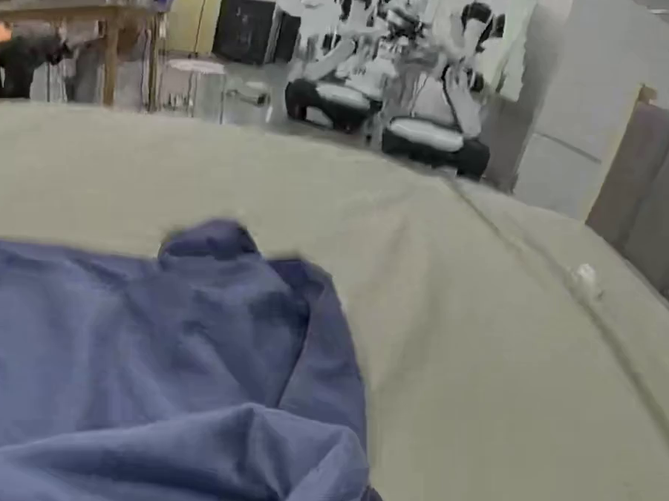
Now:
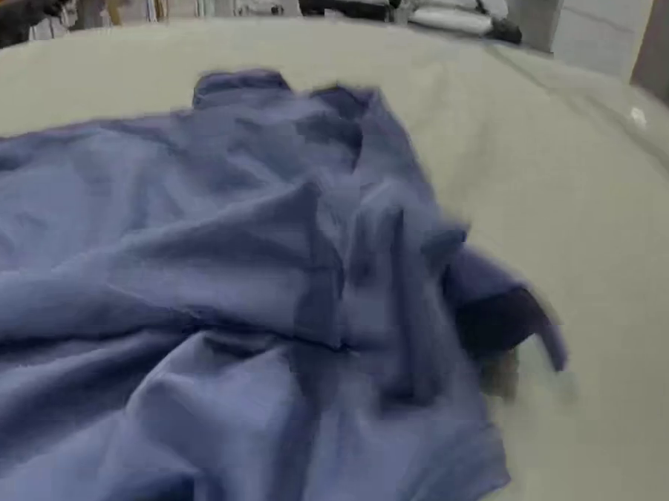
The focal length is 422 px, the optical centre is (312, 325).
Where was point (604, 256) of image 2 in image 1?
[522, 449]
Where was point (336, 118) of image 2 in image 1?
[289, 298]
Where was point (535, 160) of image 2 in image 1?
[476, 337]
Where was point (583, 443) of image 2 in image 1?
out of view
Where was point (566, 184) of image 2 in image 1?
[501, 365]
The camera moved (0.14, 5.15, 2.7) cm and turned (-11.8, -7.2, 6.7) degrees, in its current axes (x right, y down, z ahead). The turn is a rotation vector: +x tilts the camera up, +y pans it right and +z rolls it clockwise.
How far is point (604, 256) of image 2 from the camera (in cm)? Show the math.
In image 1: (522, 449)
Lens distortion: too large to triangulate
Depth ~ 20.4 cm
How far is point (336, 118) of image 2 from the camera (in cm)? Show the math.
In image 1: (289, 298)
Lens distortion: too large to triangulate
Depth ~ 23.1 cm
